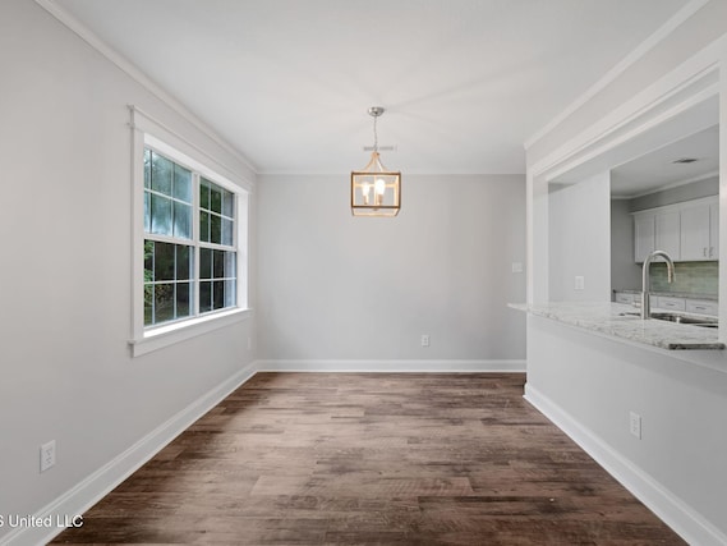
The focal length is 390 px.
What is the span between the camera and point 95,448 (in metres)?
2.13

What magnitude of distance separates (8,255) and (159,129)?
4.52ft

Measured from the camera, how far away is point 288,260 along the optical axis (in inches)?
190

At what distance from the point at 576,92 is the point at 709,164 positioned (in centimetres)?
312

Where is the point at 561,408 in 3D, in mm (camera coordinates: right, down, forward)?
(1594, 1087, 3030)

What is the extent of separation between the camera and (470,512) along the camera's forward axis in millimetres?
1975

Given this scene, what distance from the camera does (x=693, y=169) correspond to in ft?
14.9

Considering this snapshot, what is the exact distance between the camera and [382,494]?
2.15m

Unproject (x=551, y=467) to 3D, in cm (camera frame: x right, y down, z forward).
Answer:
(120, 123, 240)

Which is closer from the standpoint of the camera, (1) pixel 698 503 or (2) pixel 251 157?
(1) pixel 698 503

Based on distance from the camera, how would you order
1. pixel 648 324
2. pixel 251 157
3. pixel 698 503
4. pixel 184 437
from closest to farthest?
1. pixel 698 503
2. pixel 648 324
3. pixel 184 437
4. pixel 251 157

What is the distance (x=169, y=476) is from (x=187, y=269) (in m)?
1.71

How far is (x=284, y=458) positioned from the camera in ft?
8.49

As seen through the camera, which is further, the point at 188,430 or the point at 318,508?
the point at 188,430

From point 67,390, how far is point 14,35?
159 centimetres

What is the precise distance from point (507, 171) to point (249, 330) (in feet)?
12.0

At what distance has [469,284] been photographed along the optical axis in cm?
470

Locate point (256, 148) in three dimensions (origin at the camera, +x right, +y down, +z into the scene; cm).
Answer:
(-108, -126, 395)

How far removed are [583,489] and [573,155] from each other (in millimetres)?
2252

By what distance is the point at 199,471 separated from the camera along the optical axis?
244 cm

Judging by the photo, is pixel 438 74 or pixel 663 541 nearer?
pixel 663 541

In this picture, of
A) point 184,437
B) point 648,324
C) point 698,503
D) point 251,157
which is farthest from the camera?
point 251,157

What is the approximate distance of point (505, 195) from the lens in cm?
471
